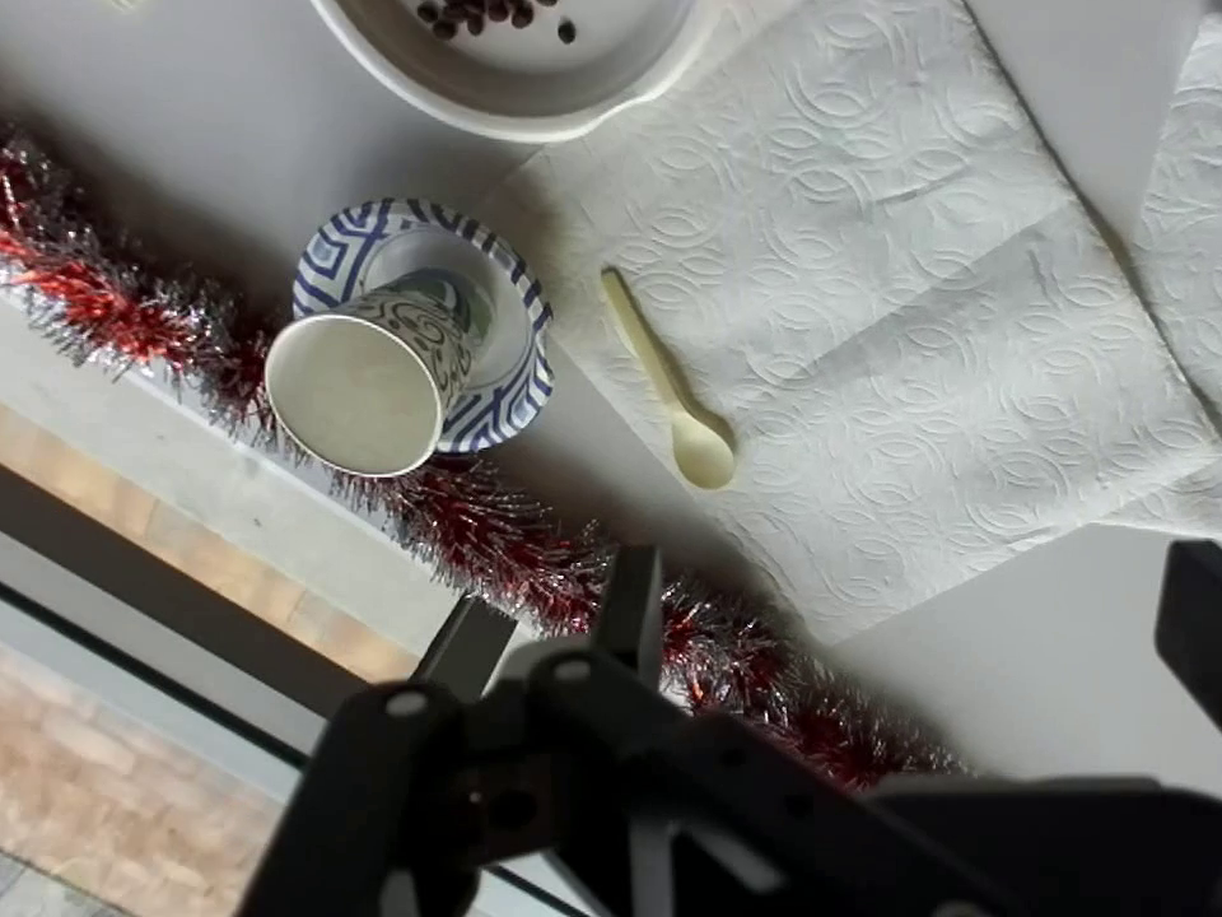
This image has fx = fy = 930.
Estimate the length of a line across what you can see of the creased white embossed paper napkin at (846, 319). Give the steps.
Actual size ~ 33.3 cm
Edges: (702, 74), (992, 565)
Size in pixels = sqrt((992 - 702)**2 + (565 - 74)**2) = 570 px
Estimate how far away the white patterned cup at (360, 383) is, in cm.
48.7
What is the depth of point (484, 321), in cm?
51.4
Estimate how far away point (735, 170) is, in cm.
48.1
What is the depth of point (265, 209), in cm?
52.8
